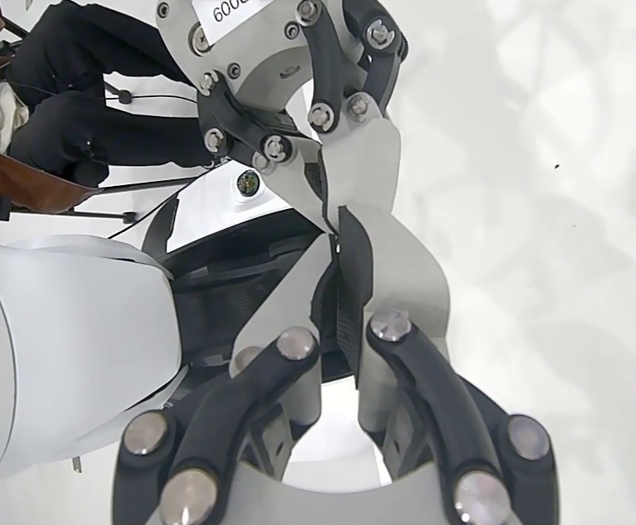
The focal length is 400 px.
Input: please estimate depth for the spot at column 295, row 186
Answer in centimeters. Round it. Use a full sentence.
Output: The spot at column 295, row 186 sits 15 cm from the camera.
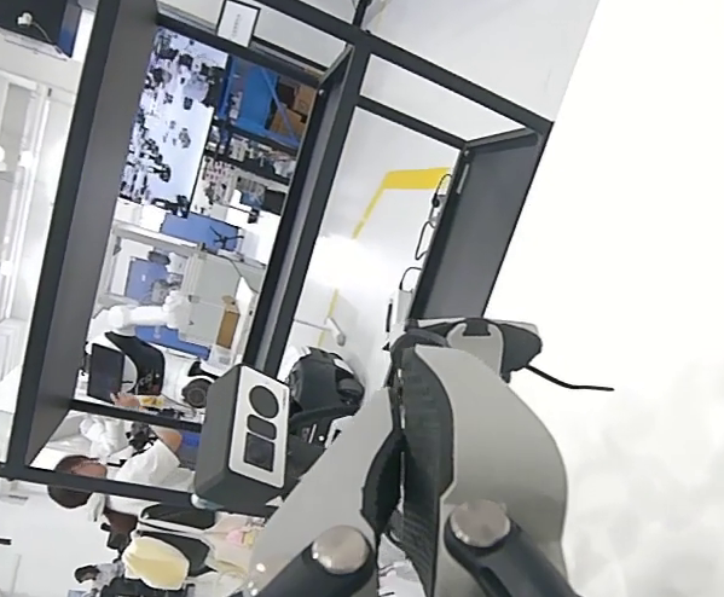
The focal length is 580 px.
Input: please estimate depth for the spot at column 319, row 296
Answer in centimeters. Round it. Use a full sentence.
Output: The spot at column 319, row 296 sits 389 cm from the camera.
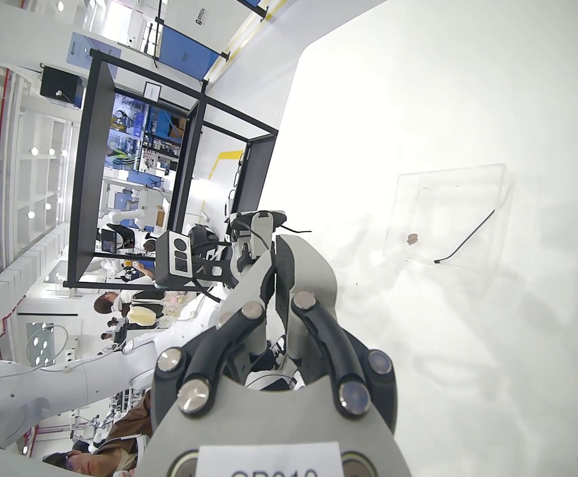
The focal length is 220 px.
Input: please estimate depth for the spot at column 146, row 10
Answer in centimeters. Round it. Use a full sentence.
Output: The spot at column 146, row 10 sits 337 cm from the camera.
